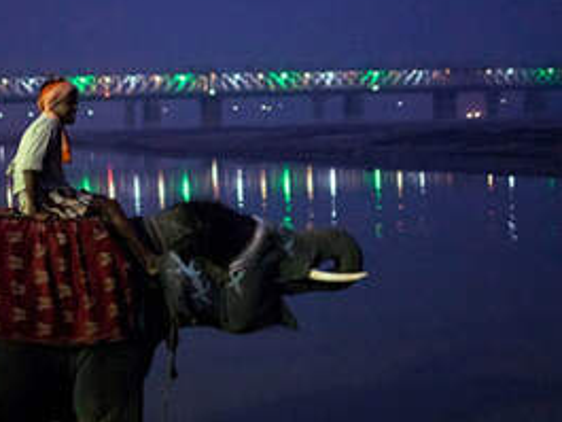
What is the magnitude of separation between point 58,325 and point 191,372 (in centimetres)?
437

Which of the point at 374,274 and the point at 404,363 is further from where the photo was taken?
the point at 374,274

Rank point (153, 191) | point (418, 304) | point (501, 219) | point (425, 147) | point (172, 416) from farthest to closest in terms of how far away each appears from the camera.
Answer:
1. point (425, 147)
2. point (153, 191)
3. point (501, 219)
4. point (418, 304)
5. point (172, 416)

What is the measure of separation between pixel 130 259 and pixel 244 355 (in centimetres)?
469

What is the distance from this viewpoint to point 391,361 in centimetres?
862

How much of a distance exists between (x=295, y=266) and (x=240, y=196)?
2231cm

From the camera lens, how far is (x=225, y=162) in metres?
48.4

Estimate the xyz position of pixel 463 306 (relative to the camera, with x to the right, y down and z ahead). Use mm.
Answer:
(2052, 1088, 10847)

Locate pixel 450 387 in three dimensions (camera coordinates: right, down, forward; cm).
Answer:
(138, 145, 780)

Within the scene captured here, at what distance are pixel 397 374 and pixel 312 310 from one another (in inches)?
112

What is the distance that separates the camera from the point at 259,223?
183 inches

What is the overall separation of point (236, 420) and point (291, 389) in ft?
3.04

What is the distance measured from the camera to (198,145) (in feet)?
240

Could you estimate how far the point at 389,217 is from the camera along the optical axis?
64.8ft

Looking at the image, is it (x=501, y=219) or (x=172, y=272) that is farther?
(x=501, y=219)

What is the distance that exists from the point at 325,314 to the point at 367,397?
3.20 meters

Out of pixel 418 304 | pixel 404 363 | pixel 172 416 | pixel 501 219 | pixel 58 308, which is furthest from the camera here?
pixel 501 219

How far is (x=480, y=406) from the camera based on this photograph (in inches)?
288

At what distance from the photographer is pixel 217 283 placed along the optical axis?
447 cm

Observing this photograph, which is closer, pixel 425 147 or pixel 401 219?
pixel 401 219

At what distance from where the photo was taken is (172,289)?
440cm

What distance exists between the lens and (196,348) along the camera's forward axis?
923 centimetres

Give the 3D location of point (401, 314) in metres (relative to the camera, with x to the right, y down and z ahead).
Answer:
(1.33, 1.16, 10.53)
